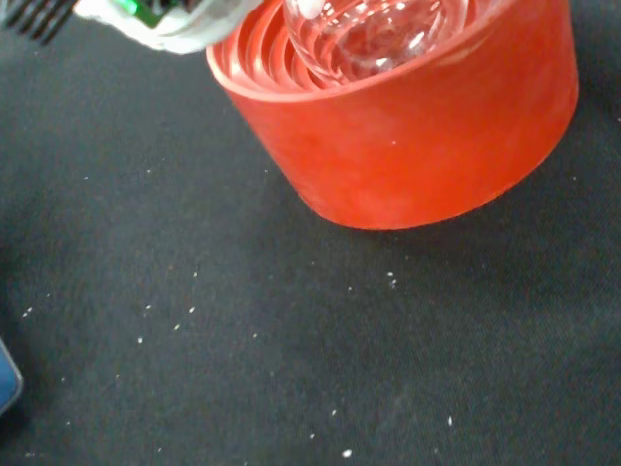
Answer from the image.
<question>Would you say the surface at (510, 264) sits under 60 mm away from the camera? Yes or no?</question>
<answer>No</answer>
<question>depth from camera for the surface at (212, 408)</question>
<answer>Approx. 158 mm</answer>
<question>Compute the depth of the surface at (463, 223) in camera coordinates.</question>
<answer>Approx. 160 mm</answer>
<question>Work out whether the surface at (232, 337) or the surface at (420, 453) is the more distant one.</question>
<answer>The surface at (232, 337)</answer>
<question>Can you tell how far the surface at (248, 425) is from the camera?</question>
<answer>Approx. 151 mm</answer>
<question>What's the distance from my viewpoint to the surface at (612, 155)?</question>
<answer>Approx. 154 mm</answer>
